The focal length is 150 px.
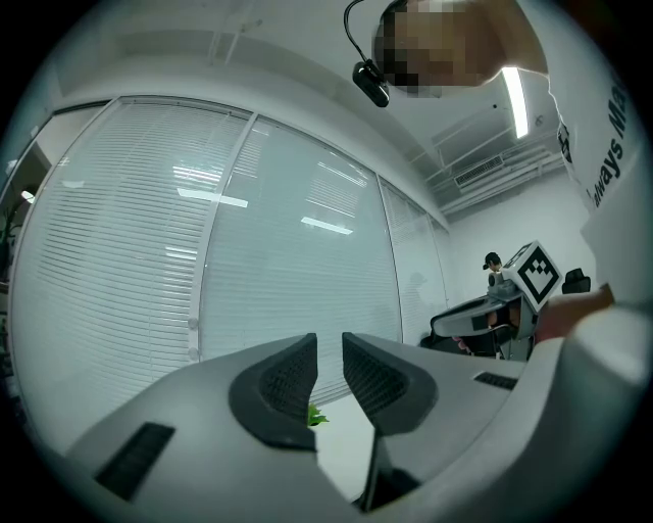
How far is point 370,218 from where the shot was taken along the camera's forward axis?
101.9cm

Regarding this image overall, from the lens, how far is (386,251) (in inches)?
40.18

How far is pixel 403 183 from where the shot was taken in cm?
154.1

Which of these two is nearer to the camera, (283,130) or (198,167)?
(198,167)

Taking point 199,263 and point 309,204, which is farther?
point 309,204

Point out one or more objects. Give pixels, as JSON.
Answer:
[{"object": "green plant", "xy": [315, 417]}]

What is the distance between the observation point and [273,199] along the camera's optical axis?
65.0cm

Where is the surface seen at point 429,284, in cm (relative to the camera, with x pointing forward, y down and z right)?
(130.2, 24.6, 97.4)

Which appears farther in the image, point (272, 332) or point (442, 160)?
point (442, 160)

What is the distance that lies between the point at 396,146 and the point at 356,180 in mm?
1591

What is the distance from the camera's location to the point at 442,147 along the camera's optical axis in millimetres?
1680

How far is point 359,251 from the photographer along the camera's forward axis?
86.6 cm

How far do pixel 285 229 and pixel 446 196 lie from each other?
3.076 m

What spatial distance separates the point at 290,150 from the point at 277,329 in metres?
0.930

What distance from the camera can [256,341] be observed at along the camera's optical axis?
472mm

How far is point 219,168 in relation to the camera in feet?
1.766

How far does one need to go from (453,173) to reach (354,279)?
9.538ft

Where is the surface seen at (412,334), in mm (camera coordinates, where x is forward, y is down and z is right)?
(974, 555, 627)
